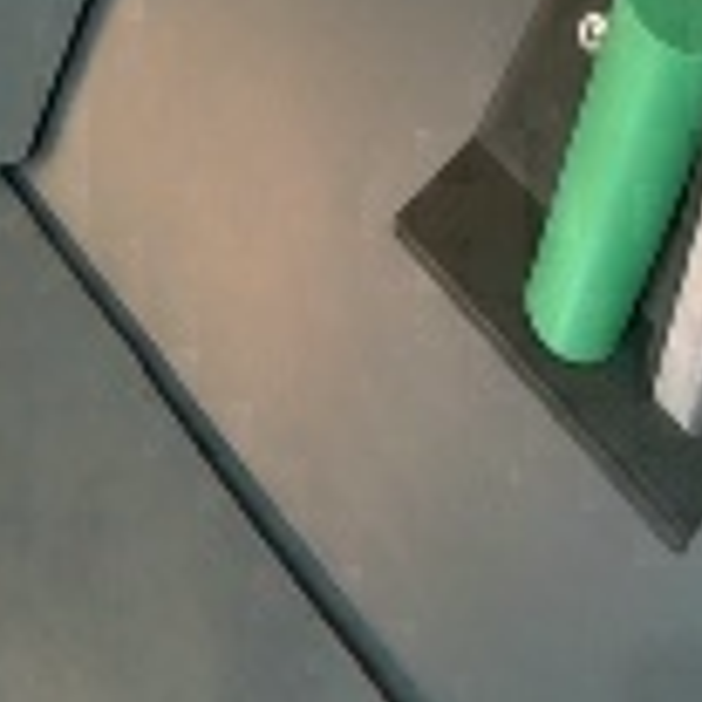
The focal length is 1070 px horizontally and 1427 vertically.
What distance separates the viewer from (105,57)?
0.455 meters

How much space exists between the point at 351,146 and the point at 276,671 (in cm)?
15.1

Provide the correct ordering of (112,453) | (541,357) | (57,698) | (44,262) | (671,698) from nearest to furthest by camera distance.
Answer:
1. (541,357)
2. (671,698)
3. (57,698)
4. (112,453)
5. (44,262)

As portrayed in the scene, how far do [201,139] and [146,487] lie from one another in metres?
0.107

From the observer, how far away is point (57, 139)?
1.556 feet

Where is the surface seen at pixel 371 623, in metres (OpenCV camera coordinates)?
(0.008, 0.078, 0.413)

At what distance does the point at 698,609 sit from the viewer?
346 mm

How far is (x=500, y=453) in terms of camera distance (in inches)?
14.86

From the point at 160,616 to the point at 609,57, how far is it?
0.243 meters

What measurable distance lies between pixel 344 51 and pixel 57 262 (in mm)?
156

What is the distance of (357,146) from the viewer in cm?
39.5

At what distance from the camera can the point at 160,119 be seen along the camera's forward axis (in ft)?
1.452

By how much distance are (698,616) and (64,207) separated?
0.969ft

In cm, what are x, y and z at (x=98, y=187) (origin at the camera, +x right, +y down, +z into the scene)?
(-10.9, -5.4, 46.3)

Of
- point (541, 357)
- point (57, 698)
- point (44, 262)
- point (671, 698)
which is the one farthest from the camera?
point (44, 262)

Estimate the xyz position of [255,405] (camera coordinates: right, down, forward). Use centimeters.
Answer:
(-3.8, 1.6, 43.1)

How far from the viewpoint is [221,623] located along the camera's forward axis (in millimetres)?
413

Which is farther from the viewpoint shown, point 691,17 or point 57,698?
point 57,698

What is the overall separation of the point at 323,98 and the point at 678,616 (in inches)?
7.41

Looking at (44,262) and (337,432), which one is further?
(44,262)

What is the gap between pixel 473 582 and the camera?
388mm

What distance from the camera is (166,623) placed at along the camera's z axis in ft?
1.357

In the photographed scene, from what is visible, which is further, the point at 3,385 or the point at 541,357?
the point at 3,385
